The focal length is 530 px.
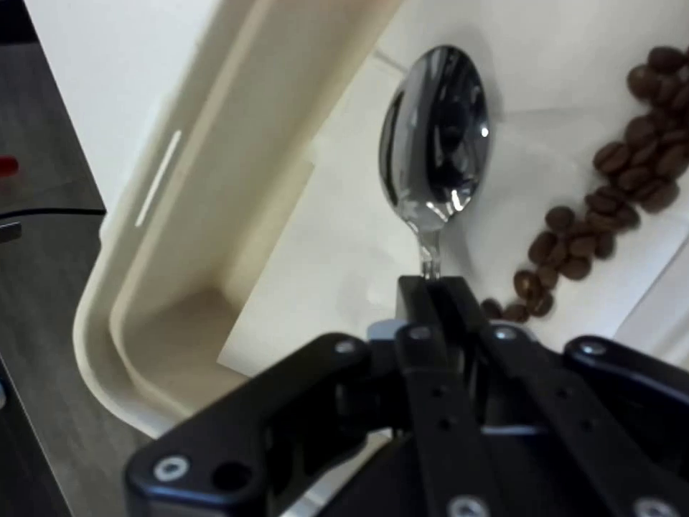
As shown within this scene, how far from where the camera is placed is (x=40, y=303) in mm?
1405

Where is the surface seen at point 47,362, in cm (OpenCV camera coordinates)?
(-82.2, 28.8, 144.4)

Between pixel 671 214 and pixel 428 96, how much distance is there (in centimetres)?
8.9

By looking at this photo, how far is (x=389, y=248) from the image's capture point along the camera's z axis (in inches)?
7.60

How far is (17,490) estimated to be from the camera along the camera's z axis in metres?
1.57

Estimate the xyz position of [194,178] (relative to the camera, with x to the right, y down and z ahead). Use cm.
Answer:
(-4.9, -2.6, 16.9)

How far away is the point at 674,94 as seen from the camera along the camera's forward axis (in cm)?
16.3

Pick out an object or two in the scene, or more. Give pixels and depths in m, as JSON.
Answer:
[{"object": "coffee beans", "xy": [654, 146], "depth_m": 0.167}, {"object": "white dish", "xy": [231, 165], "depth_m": 0.177}, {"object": "spoon", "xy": [434, 136], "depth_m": 0.160}]

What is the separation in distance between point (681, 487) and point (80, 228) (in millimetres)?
1446

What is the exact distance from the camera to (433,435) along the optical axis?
3.36 inches

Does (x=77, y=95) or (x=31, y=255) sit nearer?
(x=77, y=95)

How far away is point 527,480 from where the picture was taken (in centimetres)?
8.5

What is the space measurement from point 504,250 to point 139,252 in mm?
126

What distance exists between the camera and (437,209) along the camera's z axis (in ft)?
0.55

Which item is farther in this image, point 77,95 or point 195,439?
point 77,95

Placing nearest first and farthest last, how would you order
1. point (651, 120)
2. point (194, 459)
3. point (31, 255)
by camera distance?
1. point (194, 459)
2. point (651, 120)
3. point (31, 255)

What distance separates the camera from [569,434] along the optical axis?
0.09m

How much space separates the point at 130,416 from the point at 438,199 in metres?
0.13
